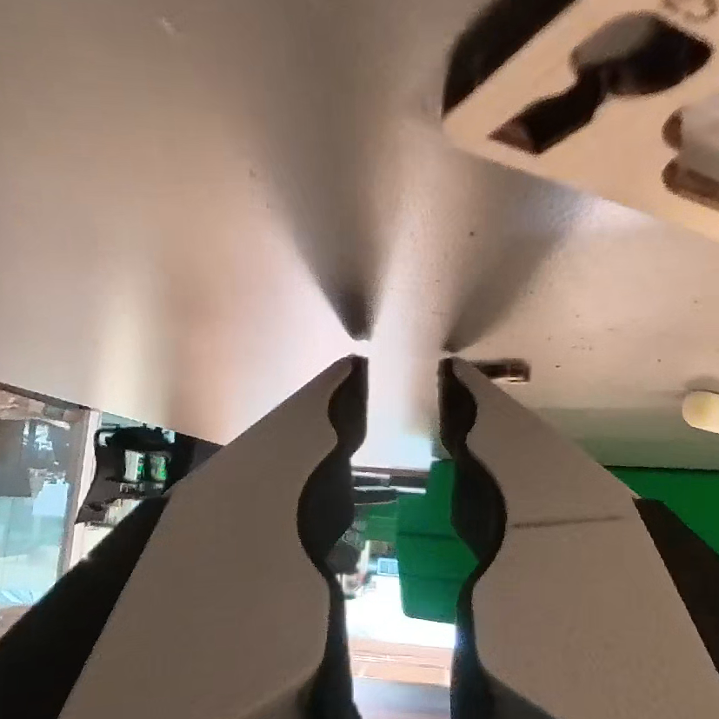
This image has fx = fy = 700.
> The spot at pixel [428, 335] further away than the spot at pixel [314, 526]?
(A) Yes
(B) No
A
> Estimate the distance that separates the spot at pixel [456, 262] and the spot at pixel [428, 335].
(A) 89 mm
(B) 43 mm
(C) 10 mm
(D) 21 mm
B
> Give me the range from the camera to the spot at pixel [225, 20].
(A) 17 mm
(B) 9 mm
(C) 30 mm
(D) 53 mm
D
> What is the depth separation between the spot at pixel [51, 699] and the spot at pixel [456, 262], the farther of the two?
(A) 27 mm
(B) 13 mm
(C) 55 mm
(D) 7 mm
A
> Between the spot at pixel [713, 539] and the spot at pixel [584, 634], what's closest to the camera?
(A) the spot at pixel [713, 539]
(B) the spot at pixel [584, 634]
B
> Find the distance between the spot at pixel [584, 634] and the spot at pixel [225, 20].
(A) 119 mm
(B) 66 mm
B
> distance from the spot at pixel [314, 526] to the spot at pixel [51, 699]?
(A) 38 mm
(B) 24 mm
A
